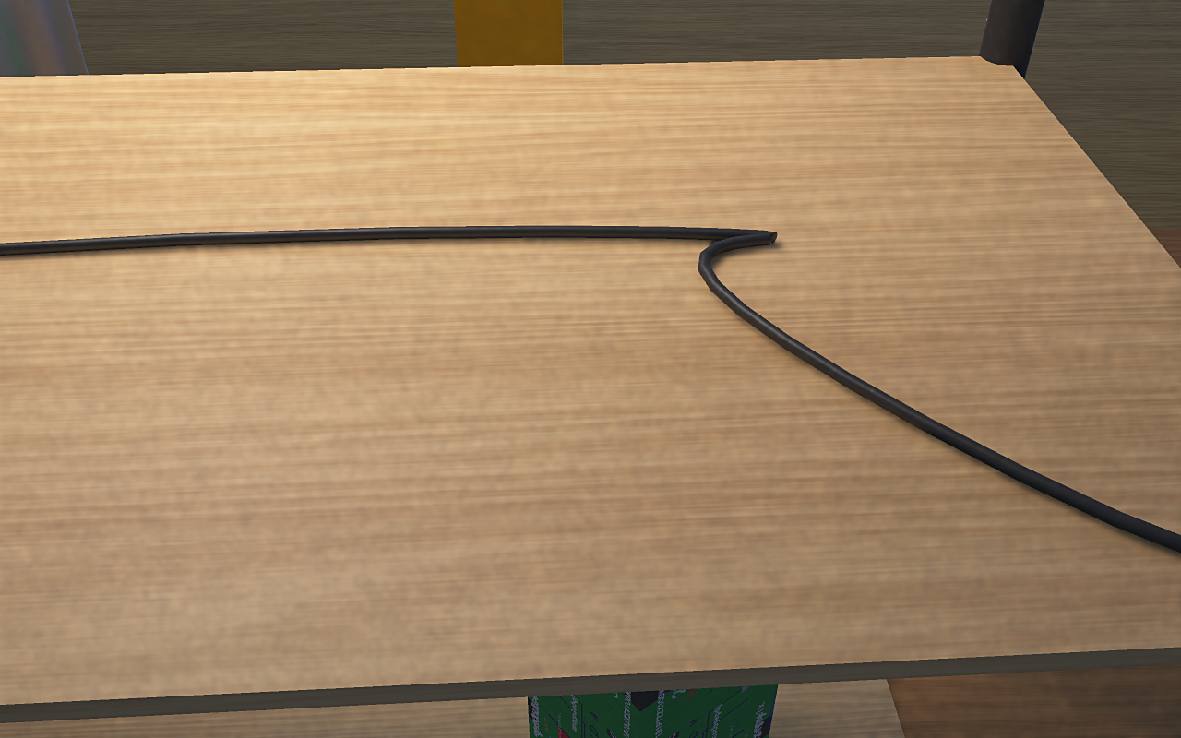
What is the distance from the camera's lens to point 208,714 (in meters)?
0.527

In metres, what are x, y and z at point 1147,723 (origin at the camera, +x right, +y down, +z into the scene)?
(0.259, 0.165, 0.532)

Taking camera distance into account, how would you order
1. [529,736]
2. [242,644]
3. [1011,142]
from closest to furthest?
[242,644] → [1011,142] → [529,736]

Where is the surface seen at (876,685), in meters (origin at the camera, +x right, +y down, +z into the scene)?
(0.135, 0.150, 0.541)

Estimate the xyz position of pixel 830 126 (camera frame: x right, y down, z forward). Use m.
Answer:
(0.073, -0.073, 0.346)

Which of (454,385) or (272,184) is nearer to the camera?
(454,385)

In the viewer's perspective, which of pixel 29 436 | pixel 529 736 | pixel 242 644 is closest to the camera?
pixel 242 644

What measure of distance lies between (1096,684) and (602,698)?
0.907 ft

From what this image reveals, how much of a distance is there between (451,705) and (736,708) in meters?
0.152

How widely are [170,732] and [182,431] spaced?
33.8 cm

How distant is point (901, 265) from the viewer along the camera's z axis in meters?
0.287

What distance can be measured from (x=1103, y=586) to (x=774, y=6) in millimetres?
3159

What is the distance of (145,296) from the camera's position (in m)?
0.275

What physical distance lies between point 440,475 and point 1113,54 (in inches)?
123.27

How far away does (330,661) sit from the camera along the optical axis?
0.193 meters

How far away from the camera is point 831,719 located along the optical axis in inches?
20.75

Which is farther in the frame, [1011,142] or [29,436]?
[1011,142]

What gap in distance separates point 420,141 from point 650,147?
2.67 inches

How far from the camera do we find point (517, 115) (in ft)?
1.150

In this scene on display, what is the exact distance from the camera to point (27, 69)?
482mm

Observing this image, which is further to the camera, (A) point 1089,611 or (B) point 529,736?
(B) point 529,736

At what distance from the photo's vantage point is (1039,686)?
0.547m

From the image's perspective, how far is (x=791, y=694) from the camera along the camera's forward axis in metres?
0.537
